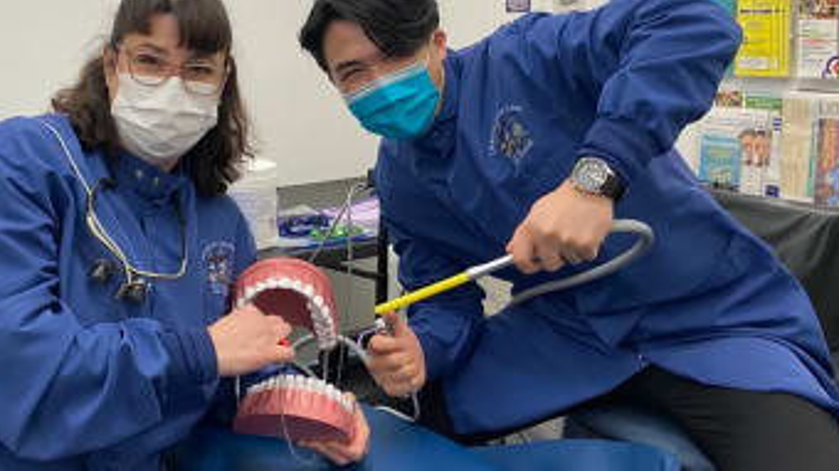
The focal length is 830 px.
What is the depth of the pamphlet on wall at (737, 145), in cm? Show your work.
Edge pixels: (740, 107), (741, 192)
Physical size ≈ 25.7 cm
Size in the image = √((741 − 740)² + (192 − 107)²) = 85 px
Depth = focal length × physical size / size in the image = 830 × 25.7 / 85 = 251.0 cm
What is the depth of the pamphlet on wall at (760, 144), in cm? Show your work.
Edge pixels: (762, 92), (762, 195)
Physical size ≈ 29.9 cm
Size in the image = 195 − 92 = 103 px
Depth = focal length × physical size / size in the image = 830 × 29.9 / 103 = 240.9 cm
